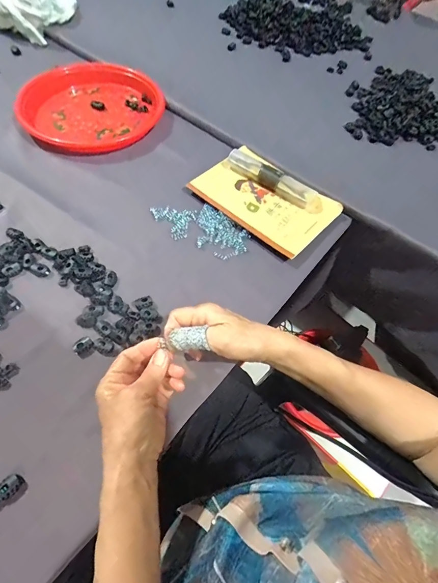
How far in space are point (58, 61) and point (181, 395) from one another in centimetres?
78.4

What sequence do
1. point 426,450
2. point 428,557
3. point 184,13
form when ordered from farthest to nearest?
point 184,13
point 426,450
point 428,557

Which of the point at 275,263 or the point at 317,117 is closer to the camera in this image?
the point at 275,263

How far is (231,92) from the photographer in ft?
2.493

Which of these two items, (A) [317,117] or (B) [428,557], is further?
(A) [317,117]

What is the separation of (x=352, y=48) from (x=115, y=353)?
3.122ft

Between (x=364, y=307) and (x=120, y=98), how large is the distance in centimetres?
65.6

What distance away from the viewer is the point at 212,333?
1.013ft

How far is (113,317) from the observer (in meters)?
0.394

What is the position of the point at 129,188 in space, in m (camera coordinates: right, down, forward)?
(-0.145, -0.167, 0.514)

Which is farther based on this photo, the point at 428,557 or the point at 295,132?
the point at 295,132

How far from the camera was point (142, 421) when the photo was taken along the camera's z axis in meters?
0.277

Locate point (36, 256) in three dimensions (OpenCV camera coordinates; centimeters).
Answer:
(-24.8, -4.7, 43.0)

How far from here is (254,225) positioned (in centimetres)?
47.5

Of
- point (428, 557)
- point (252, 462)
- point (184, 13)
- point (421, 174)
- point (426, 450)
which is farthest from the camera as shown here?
point (184, 13)

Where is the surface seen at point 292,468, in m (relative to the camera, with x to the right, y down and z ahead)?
(0.092, 0.222, 0.397)

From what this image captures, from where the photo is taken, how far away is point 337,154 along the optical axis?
0.637 m

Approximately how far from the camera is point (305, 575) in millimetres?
205

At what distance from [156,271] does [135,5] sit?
923mm

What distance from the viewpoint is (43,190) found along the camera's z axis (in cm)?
49.4

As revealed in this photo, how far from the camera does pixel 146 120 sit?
1.990 ft

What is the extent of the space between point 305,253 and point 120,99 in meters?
0.491

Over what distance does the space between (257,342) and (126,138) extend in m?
0.471
